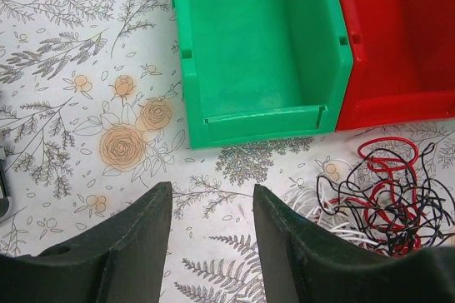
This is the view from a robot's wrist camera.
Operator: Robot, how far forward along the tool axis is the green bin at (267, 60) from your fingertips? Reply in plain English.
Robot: It's 18.1 cm.
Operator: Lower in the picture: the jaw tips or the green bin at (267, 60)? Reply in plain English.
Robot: In the picture, the jaw tips appear lower than the green bin at (267, 60).
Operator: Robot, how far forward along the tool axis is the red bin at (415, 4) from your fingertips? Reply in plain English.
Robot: It's 22.6 cm.
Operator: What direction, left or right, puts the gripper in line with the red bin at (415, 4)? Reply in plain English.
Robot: Easy: right.
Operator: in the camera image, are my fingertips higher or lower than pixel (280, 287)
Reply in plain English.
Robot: In the camera image, the fingertips appear higher than pixel (280, 287).
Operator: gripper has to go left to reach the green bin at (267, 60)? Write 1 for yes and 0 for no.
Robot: 0
